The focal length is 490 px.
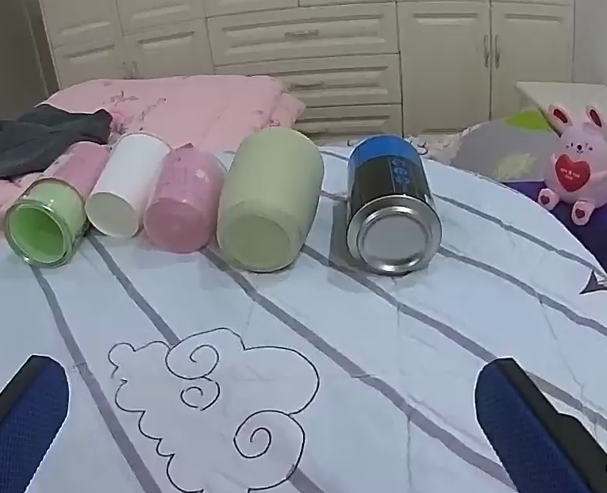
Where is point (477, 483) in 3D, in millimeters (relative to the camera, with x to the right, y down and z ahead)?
(81, 109, 197)

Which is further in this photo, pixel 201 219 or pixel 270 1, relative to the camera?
pixel 270 1

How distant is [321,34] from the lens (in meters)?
1.879

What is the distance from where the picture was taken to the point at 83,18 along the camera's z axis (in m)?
1.890

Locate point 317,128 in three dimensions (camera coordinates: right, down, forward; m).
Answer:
(0.065, -0.512, 2.097)

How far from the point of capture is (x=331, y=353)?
281 mm

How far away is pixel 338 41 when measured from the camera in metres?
1.886

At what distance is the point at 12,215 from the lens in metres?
0.364

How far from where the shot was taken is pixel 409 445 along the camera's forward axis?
0.221 meters

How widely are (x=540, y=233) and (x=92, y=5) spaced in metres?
2.154

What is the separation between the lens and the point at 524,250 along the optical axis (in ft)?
1.129

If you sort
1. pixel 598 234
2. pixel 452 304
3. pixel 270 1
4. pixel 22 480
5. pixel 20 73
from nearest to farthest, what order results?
1. pixel 22 480
2. pixel 452 304
3. pixel 598 234
4. pixel 270 1
5. pixel 20 73

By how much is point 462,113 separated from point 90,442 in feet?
6.748

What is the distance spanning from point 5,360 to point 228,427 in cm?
17.3

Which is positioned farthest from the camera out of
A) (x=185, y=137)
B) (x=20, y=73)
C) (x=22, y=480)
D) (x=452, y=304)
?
(x=20, y=73)

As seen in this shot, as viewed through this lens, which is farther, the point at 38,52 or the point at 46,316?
the point at 38,52

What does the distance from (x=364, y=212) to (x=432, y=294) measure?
71mm

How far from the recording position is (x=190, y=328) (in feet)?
1.022

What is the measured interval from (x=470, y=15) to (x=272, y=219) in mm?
1847

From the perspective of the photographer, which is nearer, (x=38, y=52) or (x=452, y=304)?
(x=452, y=304)

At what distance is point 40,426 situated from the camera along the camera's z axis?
88mm

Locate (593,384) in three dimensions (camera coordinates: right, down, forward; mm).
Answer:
(163, 78, 232)

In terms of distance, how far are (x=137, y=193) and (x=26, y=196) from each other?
4.01 inches
